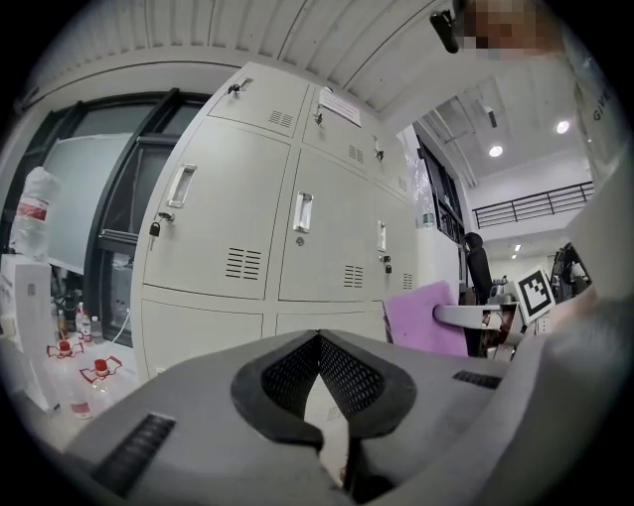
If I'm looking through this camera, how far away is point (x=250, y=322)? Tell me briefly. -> 11.4 inches or so.
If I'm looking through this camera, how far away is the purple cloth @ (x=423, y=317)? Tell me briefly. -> 7.7 inches or so.
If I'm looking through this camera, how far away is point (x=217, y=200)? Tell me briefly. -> 11.1 inches or so.
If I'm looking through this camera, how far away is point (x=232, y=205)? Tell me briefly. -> 11.7 inches or so.
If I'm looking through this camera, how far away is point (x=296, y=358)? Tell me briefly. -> 3.1 inches or so.
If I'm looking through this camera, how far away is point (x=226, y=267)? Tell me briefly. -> 11.0 inches or so.
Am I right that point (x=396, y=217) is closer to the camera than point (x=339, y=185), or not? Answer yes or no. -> No.
